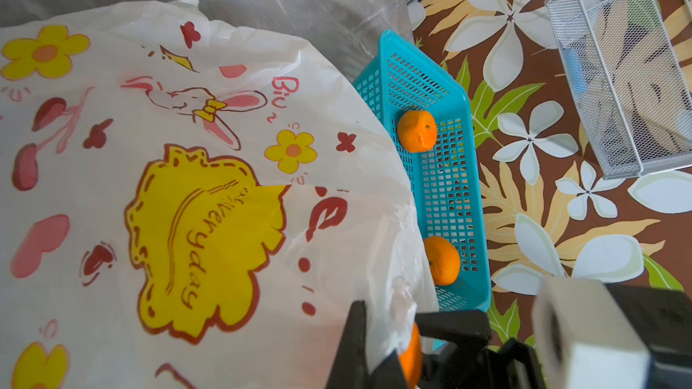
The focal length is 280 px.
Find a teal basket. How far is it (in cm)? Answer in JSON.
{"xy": [403, 82], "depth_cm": 43.6}
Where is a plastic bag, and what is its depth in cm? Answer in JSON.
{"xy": [210, 314], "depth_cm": 10.1}
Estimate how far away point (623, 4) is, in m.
0.445
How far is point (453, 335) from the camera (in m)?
0.159
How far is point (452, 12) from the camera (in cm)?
63.2
